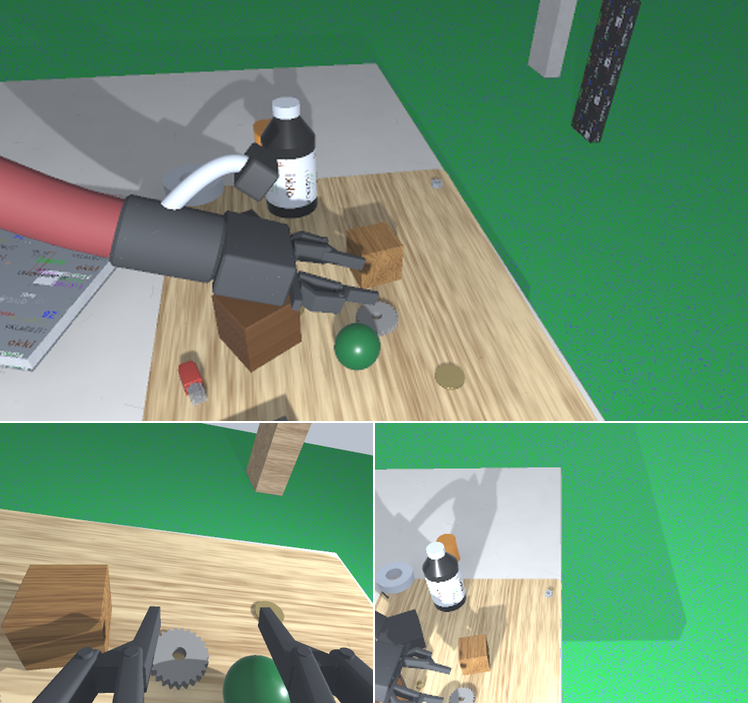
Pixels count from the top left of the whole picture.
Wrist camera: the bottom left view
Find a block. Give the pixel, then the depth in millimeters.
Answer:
[59, 613], 131 millimeters

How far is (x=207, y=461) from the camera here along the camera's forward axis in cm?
257.4

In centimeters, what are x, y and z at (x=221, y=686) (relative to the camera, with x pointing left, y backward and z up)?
(-2.2, -15.6, -7.9)

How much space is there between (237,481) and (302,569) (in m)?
2.164

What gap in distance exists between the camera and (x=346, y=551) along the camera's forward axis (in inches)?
62.37

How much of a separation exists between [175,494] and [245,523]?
578mm

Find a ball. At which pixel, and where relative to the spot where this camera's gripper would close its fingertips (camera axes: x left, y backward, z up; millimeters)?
(254,682), offset (-23, -2, -34)

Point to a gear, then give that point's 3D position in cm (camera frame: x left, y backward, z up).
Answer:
(180, 668), at (0.4, -15.4, -6.6)

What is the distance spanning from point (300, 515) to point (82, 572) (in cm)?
203.8

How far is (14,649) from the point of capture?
13.5 centimetres

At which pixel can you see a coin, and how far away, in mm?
(272,606), 212 mm

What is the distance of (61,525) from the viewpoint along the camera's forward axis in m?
0.264

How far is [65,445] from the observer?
2.302 meters

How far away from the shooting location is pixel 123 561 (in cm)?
23.5

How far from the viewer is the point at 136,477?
78.46 inches

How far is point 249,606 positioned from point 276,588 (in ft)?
0.134

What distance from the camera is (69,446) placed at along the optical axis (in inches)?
90.61

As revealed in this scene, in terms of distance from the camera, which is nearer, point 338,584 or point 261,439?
point 338,584

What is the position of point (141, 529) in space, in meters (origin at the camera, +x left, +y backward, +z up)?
(0.050, -0.279, 0.038)
